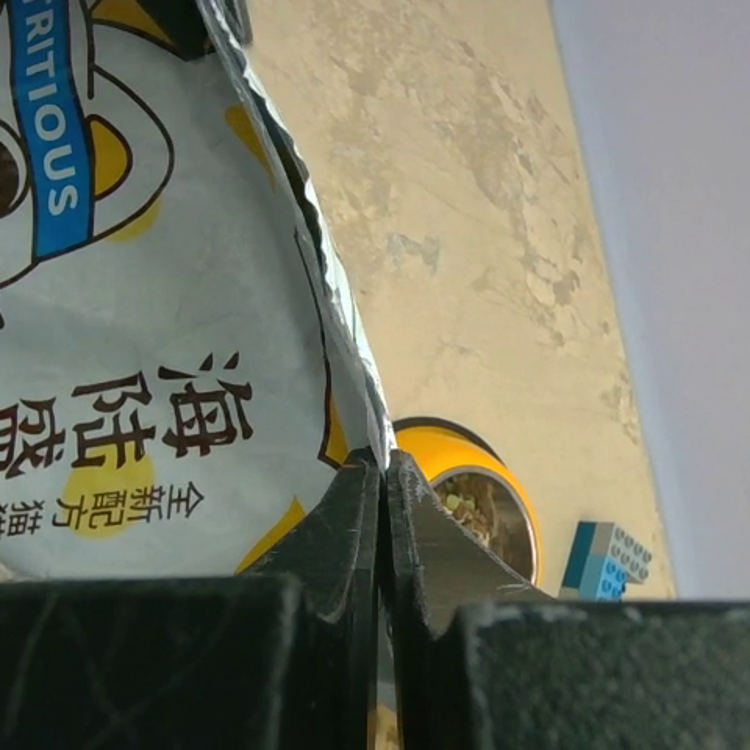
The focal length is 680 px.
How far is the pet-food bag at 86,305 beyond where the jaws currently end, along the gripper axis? approximately 2.3 inches
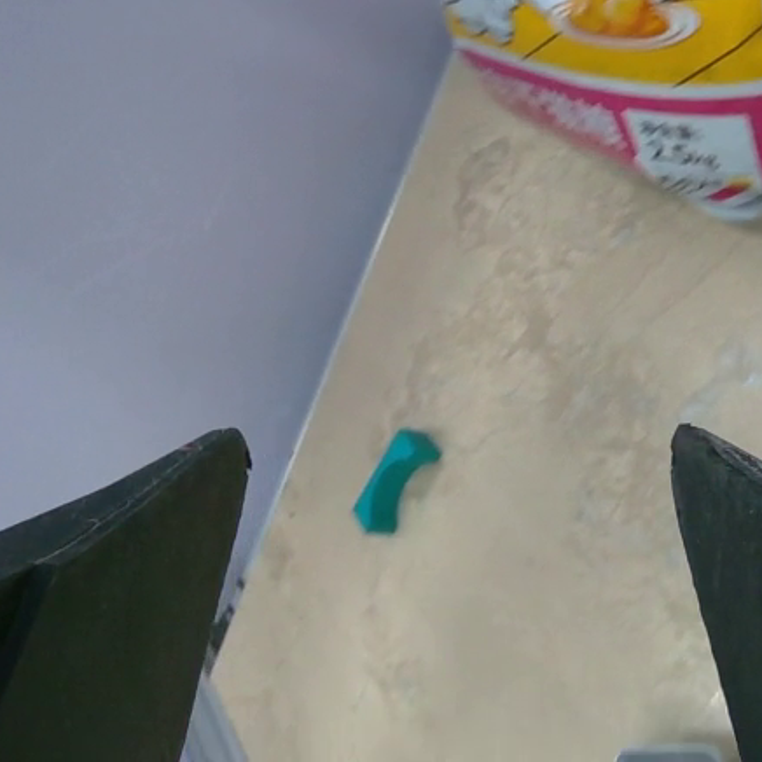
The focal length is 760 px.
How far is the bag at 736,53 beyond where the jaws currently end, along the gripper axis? approximately 6.8 inches
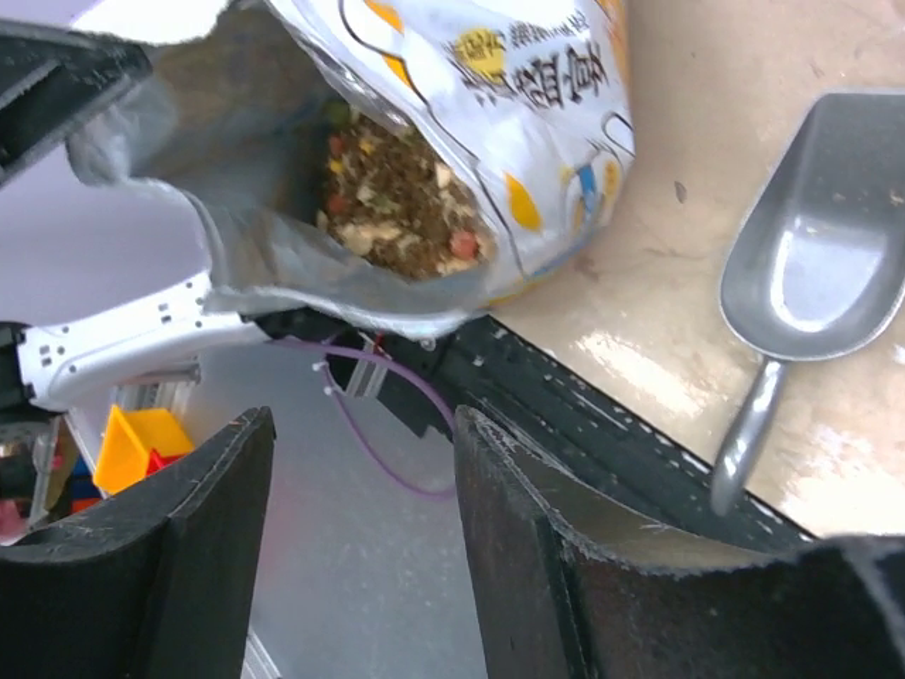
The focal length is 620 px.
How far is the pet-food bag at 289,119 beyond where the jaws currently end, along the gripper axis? approximately 10.6 inches
